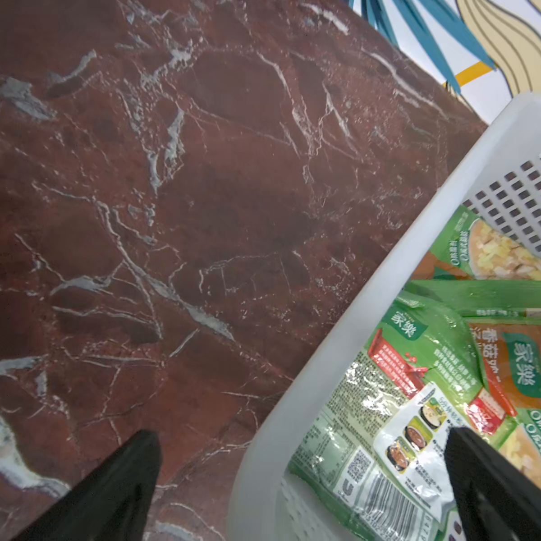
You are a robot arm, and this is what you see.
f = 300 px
<question>How do I reposition the tool tip sideways and up or down so it's aimed at the white basket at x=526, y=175 in inches?</question>
<answer>right 7.9 inches, up 1.4 inches</answer>
<question>How far does the hand have to reach forward to get level with the white basket in inches?</question>
<answer>8.4 inches</answer>
<question>How far forward of the tool tip is the green packet at x=515, y=314, along the tool axis in inches?</question>
<answer>5.6 inches</answer>
